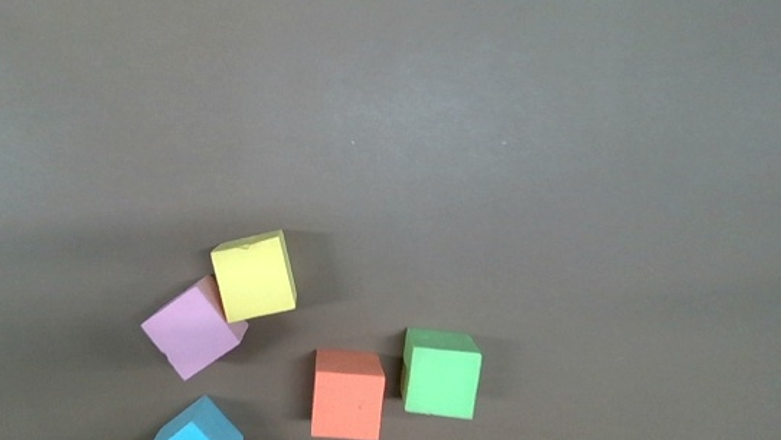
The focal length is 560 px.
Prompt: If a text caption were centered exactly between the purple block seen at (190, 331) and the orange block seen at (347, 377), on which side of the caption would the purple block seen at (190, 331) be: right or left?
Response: Left

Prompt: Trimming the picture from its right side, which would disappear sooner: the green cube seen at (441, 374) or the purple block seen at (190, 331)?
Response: The green cube

